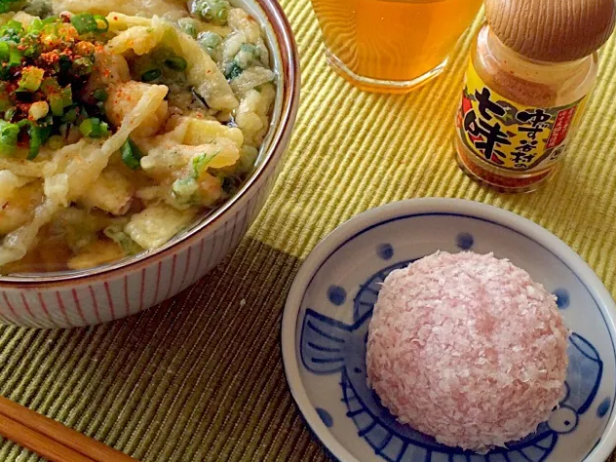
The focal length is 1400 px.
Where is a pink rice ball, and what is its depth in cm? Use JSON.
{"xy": [467, 350], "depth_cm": 45.1}
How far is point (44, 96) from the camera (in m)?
0.452
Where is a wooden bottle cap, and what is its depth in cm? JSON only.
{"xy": [551, 7], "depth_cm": 46.9}
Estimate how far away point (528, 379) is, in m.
0.444
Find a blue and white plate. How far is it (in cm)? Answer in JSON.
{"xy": [407, 450], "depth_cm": 45.4}
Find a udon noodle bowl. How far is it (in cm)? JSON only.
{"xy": [50, 110], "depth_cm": 45.1}
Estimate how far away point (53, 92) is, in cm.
45.1
